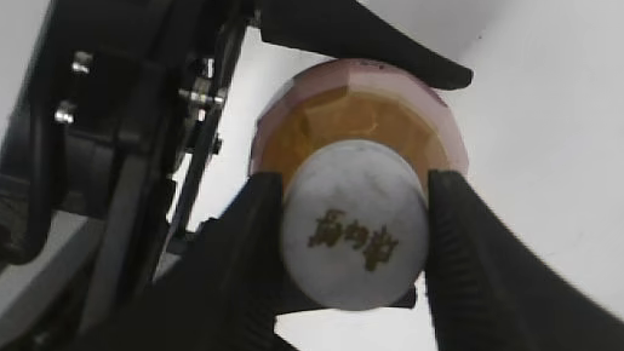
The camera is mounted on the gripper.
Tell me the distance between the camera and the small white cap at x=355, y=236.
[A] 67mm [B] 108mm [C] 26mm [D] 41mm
[B] 108mm
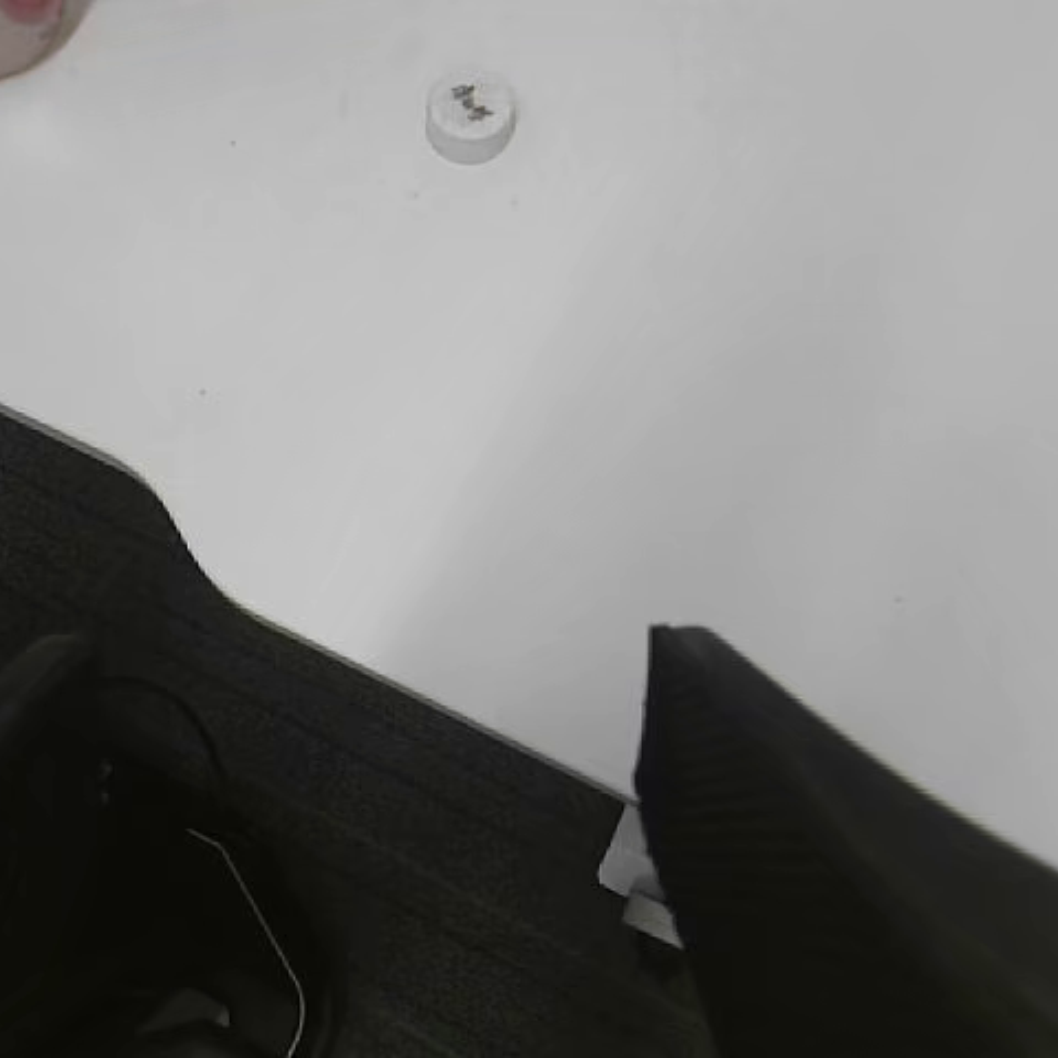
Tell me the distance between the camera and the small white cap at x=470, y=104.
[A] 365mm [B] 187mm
[A] 365mm
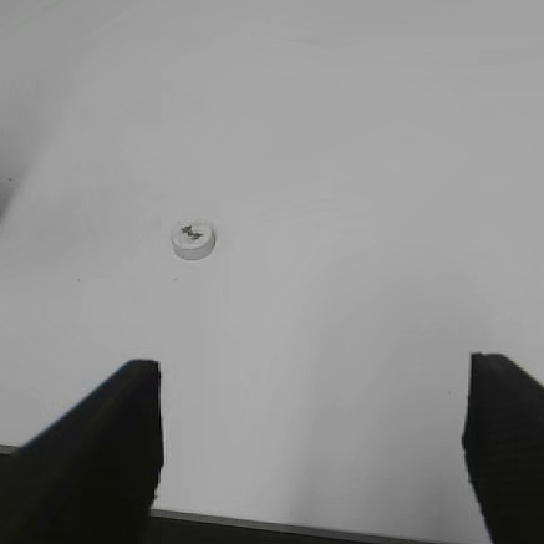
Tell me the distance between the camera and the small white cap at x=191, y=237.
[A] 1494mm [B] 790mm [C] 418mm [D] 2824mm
[C] 418mm
